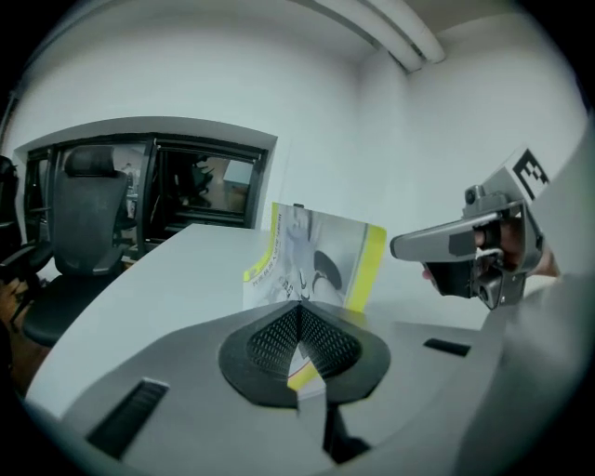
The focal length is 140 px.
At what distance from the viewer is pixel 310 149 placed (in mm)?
872

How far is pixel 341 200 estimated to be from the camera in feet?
3.482

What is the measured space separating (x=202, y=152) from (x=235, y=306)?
3.754 feet

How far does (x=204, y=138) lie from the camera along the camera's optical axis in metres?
0.792

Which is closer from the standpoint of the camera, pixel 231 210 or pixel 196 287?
pixel 196 287

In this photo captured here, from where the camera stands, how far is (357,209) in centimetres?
93.9

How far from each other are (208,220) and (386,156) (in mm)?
1588

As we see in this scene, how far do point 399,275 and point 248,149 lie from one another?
3.968 ft

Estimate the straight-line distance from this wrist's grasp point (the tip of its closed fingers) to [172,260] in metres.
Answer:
0.365

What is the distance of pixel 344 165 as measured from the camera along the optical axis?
1001 mm

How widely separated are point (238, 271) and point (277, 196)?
631 mm

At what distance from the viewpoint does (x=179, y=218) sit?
113.3cm

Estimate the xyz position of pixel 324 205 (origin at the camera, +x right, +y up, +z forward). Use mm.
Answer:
(198, 215, 1014)

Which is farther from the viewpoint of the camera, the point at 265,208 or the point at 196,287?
the point at 265,208

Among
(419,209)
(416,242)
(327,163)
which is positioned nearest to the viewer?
(416,242)

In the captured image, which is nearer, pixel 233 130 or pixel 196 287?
pixel 196 287

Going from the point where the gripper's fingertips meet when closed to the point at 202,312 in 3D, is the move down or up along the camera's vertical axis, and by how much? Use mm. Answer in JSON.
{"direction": "down", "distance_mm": 64}

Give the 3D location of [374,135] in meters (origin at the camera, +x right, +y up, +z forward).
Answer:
(0.545, 0.717, 0.811)

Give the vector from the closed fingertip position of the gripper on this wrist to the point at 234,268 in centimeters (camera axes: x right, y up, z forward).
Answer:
(-16.5, -2.9, 21.7)

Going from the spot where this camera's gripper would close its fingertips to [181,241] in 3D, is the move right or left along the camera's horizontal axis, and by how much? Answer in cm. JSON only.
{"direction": "left", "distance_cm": 41.9}

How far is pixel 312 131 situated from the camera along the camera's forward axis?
0.845 meters

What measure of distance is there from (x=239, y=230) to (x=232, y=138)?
68.1cm

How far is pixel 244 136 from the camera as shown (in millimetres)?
790

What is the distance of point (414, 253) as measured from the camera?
0.345 ft

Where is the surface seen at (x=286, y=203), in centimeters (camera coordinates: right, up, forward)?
(-7.3, 20.7, 89.3)

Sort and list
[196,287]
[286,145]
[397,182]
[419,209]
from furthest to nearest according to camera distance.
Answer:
1. [286,145]
2. [397,182]
3. [419,209]
4. [196,287]

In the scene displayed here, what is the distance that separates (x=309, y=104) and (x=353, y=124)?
0.417m
